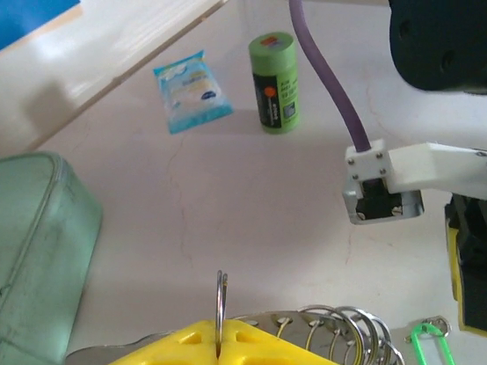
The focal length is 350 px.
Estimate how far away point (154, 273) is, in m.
0.349
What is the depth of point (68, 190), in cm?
34.8
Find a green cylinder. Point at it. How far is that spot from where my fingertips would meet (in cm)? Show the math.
Where the fingertips would meet: at (219, 339), depth ≈ 9.4 cm
Green cylinder: at (271, 50), depth ≈ 36.2 cm
Ahead = object depth - fingertip depth = 36.2 - 9.4 = 26.8 cm
Right of the fingertips ≈ 5.8 cm
Down from the fingertips ≈ -20.3 cm
Total distance = √(ahead² + right² + down²) = √(26.8² + 5.8² + (-20.3)²) = 34.1 cm
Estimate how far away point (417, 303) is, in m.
0.274
